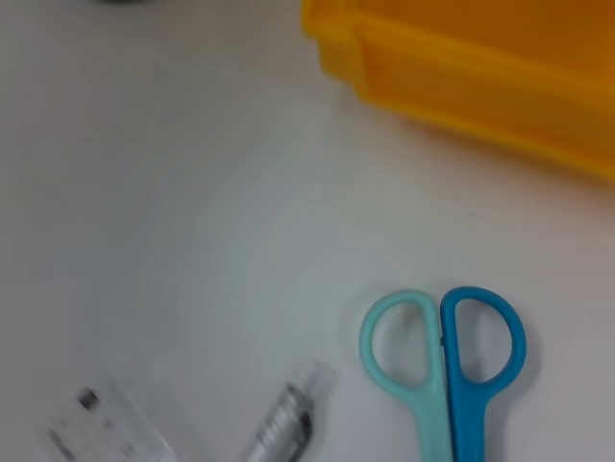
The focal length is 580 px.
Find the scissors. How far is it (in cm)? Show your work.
Pixel: (462, 418)
Opposite edges: (367, 374), (518, 374)
Span in pixels = 518 - 367 = 151 px
Real span ≈ 4.7 cm
Depth = focal length × real span / span in pixels = 580 × 4.7 / 151 = 18.1 cm
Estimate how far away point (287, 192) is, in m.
0.21
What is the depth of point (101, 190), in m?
0.22
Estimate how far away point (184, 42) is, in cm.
23.2
